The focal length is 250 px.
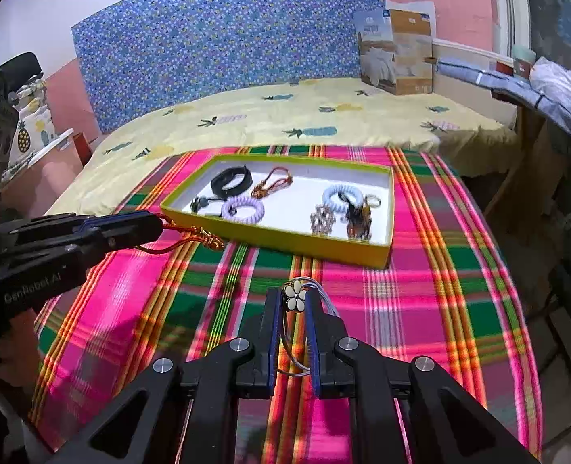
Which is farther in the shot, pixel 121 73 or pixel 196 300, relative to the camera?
pixel 121 73

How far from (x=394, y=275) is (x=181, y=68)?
4.885 feet

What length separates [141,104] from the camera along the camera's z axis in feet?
3.803

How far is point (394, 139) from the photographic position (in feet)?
2.062

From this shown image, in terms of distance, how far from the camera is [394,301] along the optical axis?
7.87 inches

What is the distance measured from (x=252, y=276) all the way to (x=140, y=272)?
13.9 centimetres

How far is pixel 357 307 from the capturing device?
0.201 meters

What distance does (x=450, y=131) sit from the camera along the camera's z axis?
0.676m

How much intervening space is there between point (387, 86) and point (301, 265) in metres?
1.373

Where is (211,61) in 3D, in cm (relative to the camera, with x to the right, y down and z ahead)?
(-42.6, -97.1, 112.8)

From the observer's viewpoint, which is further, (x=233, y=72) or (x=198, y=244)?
(x=233, y=72)

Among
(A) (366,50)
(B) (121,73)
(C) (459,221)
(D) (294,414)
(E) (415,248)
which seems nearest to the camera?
(D) (294,414)

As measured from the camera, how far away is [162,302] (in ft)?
0.729

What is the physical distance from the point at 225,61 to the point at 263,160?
1205mm

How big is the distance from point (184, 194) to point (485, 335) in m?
0.401

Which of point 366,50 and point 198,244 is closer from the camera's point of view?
point 198,244

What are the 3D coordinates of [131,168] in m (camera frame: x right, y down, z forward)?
(-0.490, -0.201, 0.663)

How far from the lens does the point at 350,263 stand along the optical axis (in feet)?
0.773

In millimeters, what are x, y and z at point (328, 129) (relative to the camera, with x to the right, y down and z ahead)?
(133, -318, 716)

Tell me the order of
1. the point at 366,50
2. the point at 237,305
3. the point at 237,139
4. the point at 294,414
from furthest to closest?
the point at 366,50 > the point at 237,139 > the point at 237,305 > the point at 294,414

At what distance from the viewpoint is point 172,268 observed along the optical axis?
10.01 inches

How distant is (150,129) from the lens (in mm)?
988

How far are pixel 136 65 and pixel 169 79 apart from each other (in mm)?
240
